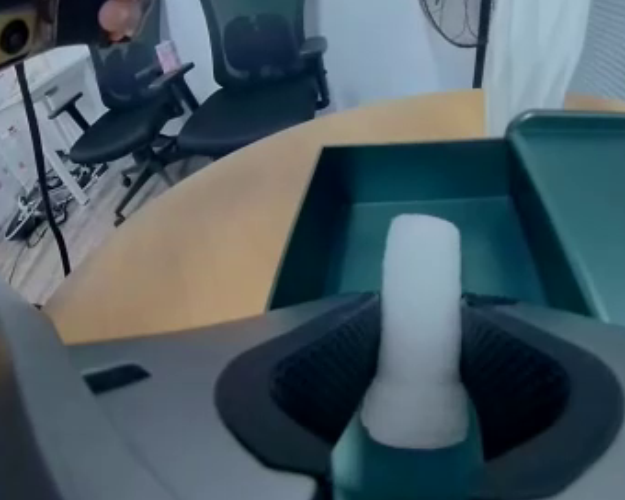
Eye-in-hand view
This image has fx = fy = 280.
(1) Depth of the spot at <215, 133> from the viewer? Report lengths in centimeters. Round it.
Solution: Roughly 97 cm
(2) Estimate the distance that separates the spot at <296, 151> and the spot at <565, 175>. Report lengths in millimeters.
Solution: Roughly 237 mm
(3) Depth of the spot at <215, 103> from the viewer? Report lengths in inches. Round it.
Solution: Roughly 44 in
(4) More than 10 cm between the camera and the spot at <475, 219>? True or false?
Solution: True
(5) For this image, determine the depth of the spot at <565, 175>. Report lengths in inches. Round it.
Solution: Roughly 4 in
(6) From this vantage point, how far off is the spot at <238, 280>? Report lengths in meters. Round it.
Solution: Roughly 0.21 m
